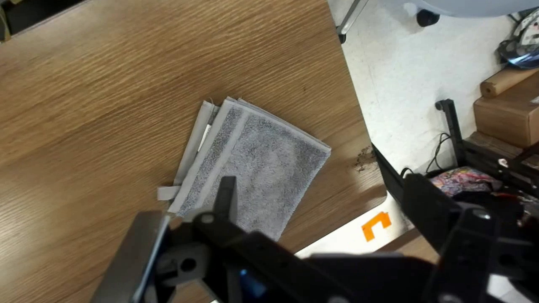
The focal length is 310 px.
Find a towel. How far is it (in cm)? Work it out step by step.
Location: (257, 150)
Opposite edges: (199, 152), (298, 202)
Size in pixels = √((298 − 199)² + (202 − 152)²) = 111 px
Real size ≈ 15.5 cm
Distance = focal length × real size / size in pixels = 310 × 15.5 / 111 = 43.3 cm
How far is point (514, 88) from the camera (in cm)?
132.5
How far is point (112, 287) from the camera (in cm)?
8.1
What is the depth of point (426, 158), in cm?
143.4
